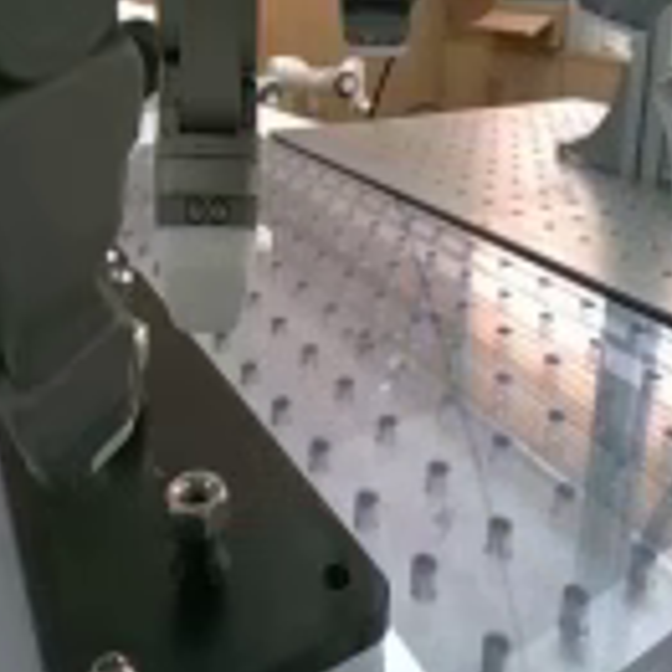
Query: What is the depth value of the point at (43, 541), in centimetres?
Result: About 16.3 centimetres.
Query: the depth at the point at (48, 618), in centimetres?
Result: About 14.5 centimetres.
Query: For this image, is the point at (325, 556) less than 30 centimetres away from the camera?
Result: Yep.
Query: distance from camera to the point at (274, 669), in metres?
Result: About 0.139 metres.
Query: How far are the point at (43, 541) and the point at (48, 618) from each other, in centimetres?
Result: About 2.1 centimetres.
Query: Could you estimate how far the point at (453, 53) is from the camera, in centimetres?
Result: About 337.8 centimetres.
